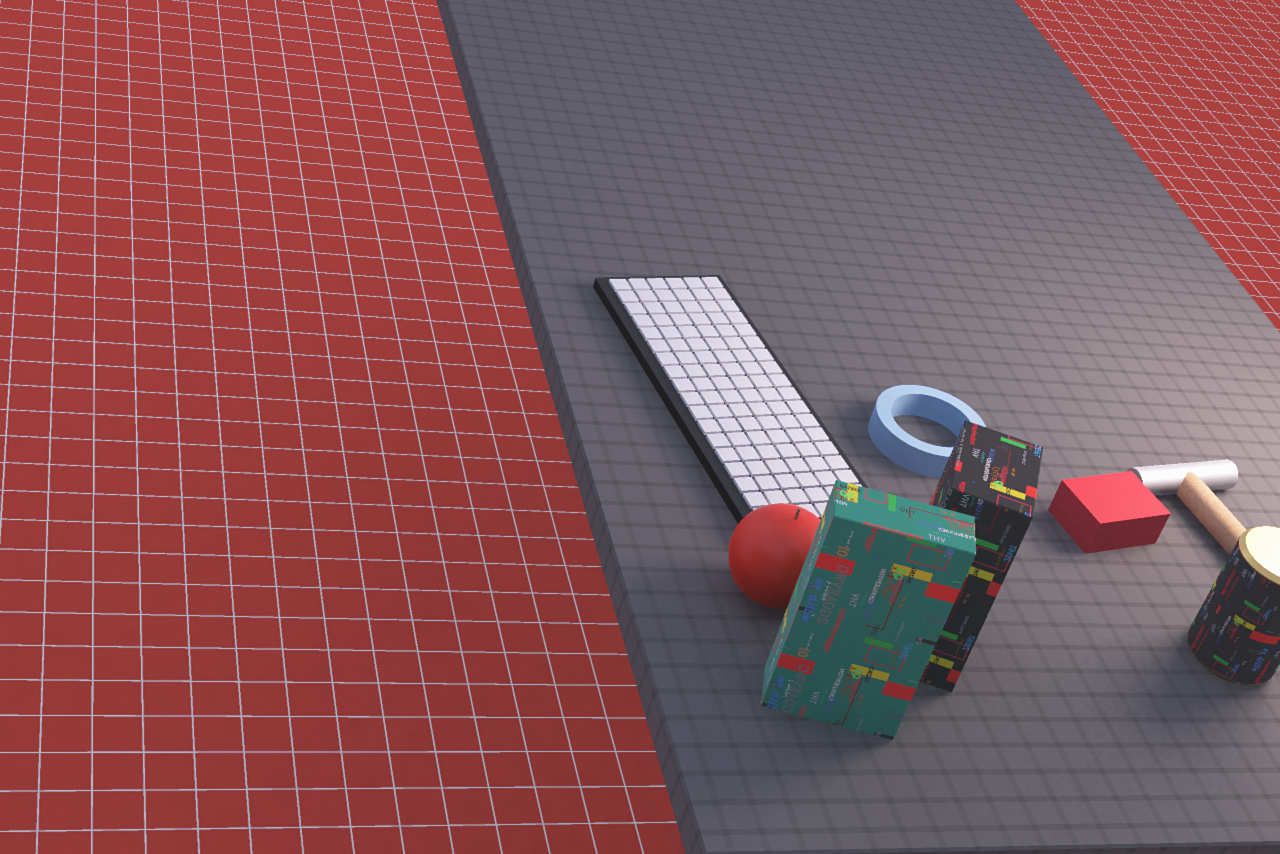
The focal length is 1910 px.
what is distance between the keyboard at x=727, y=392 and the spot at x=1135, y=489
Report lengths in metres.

0.36 meters

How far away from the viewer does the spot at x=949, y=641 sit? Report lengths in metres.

1.40 meters

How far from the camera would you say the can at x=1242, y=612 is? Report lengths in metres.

1.48 meters

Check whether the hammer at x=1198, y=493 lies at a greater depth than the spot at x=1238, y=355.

No

